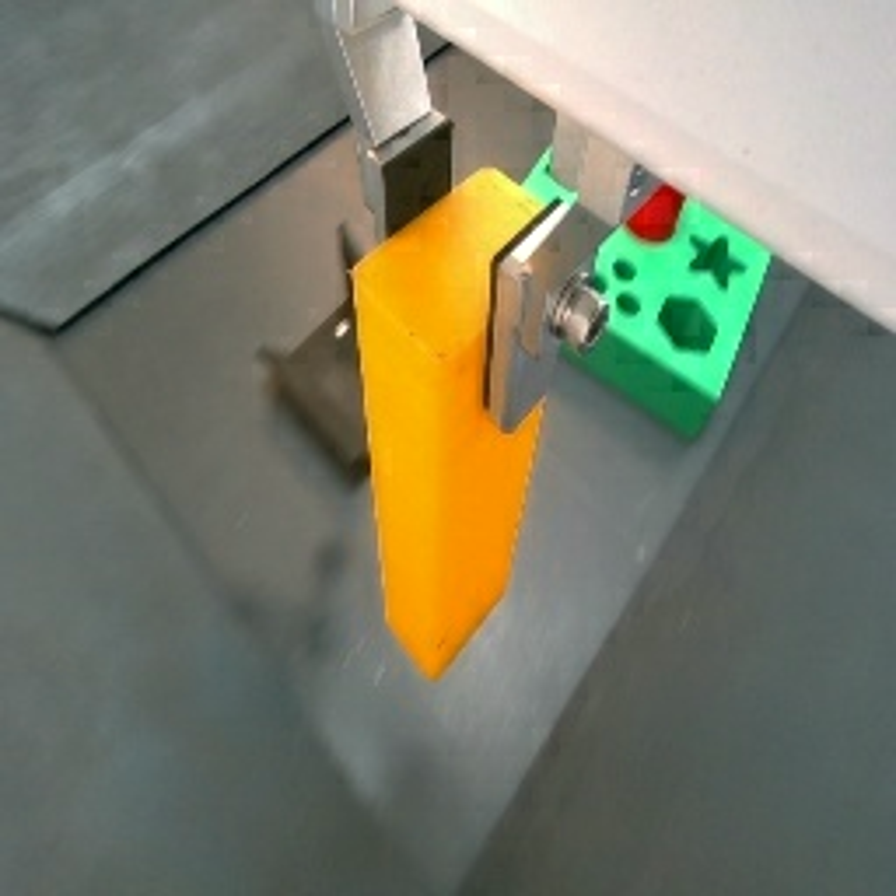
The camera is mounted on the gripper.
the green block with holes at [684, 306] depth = 49.5cm
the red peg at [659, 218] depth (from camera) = 50.1cm
